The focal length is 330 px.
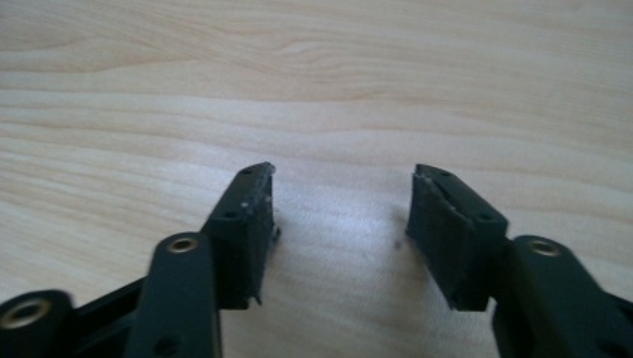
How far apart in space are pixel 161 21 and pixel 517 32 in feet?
0.577

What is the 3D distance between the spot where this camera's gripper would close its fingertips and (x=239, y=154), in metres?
0.042

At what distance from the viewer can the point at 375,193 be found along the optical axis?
0.377 feet

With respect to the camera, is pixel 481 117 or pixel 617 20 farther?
pixel 617 20

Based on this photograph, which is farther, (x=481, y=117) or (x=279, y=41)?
(x=279, y=41)

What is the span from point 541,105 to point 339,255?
109 mm

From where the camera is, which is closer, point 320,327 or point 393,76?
point 320,327

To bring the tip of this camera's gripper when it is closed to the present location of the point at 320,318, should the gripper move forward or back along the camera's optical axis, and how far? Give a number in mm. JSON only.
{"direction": "back", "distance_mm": 17}

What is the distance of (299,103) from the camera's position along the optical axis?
0.135 metres

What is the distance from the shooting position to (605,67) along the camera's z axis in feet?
0.484

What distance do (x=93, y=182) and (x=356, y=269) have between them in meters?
0.097

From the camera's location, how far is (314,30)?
0.516ft

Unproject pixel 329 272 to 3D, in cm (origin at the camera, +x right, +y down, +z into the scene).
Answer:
(0.4, 2.9, 10.1)

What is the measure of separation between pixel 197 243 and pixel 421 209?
57 millimetres

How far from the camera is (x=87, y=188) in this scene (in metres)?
0.115

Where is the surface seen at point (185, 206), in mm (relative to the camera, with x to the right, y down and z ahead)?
(-45, 10, 112)

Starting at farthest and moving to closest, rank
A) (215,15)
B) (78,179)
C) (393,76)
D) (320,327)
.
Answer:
(215,15)
(393,76)
(78,179)
(320,327)

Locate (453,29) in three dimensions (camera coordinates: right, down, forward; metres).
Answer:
(0.068, -0.074, 0.159)

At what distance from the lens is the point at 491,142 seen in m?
0.127

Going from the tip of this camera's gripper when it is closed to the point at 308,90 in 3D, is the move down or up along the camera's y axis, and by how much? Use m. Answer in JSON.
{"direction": "up", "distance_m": 0.044}

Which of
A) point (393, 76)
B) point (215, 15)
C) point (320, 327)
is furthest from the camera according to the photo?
point (215, 15)

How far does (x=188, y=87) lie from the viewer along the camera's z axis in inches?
5.45

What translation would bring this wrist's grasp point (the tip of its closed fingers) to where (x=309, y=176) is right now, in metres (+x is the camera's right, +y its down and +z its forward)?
(-0.011, -0.007, 0.006)

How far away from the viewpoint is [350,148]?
124 millimetres

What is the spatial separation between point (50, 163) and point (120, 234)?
0.044 meters

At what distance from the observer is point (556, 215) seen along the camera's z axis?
0.367 ft
